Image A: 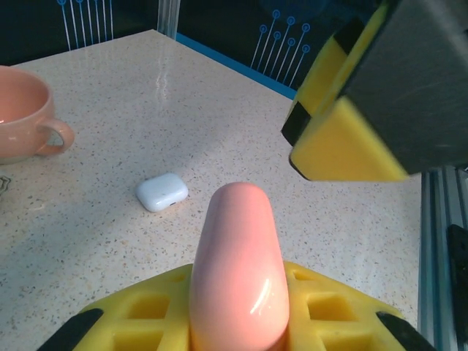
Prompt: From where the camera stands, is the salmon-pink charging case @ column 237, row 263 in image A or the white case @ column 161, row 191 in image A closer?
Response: salmon-pink charging case

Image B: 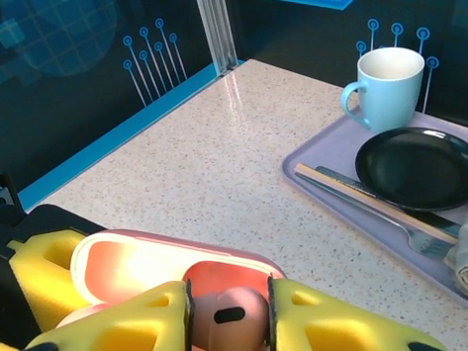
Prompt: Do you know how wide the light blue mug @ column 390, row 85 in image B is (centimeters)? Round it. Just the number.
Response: 9

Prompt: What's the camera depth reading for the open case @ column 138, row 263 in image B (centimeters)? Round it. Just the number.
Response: 10

